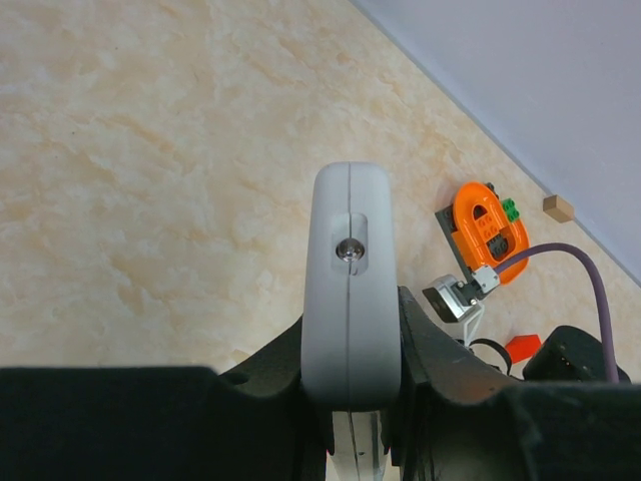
Q1. Of the spot at [583, 238] and the spot at [521, 289], which one is farther from the camera? Answer in a sentence.
A1. I'd go with the spot at [583, 238].

Q2. Of the spot at [140, 280] and the spot at [598, 141], which one is farther from the camera? Answer in a sentence.
A2. I'd go with the spot at [598, 141].

Q3. Of the spot at [229, 28] and the spot at [417, 392], which one is farther from the camera? Answer in a sentence.
A3. I'd go with the spot at [229, 28].

Q4. What's the range from the camera to the spot at [60, 154]? Answer in a sentence.
A4. Its depth is about 355 mm.

Q5. distance the spot at [60, 154] and the spot at [521, 289]
Tell me briefly.
A5. 569 mm

